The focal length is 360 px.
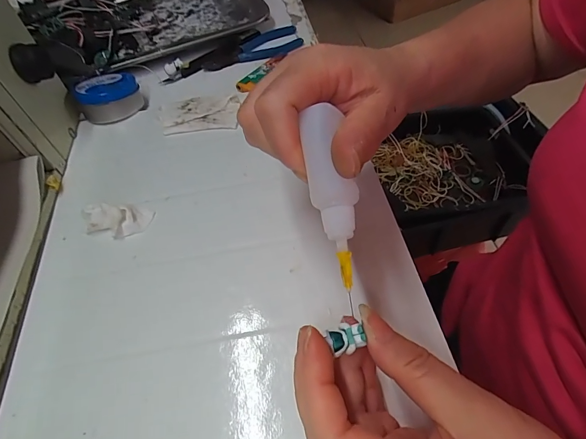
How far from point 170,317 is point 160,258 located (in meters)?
0.049

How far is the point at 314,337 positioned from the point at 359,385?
1.52 inches

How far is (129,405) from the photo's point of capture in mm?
213

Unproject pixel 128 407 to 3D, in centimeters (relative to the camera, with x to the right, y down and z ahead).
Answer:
(-9.7, 11.1, 21.2)

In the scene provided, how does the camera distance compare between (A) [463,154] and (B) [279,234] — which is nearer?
(B) [279,234]

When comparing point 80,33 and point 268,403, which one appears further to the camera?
point 80,33

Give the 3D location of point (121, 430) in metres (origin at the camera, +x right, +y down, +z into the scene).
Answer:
(-0.098, 0.121, 0.206)

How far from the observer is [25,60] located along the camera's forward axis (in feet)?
0.986

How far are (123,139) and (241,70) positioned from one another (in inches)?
6.56

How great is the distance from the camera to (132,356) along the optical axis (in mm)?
231

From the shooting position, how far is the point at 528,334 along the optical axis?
23.7 centimetres

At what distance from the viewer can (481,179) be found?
0.637 meters

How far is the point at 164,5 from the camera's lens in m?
0.542

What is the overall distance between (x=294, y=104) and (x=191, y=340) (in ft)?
0.536

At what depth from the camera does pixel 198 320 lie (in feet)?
0.804

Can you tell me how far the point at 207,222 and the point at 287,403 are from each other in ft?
0.497

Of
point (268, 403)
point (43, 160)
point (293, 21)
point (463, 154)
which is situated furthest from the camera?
point (463, 154)

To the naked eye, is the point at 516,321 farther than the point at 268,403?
Yes

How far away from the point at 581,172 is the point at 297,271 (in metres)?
0.174

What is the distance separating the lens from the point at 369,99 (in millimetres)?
191

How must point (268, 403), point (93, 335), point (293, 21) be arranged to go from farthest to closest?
1. point (293, 21)
2. point (93, 335)
3. point (268, 403)

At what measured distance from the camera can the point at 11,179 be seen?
304 millimetres

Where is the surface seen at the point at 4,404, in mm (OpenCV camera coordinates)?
(-177, 114, 222)
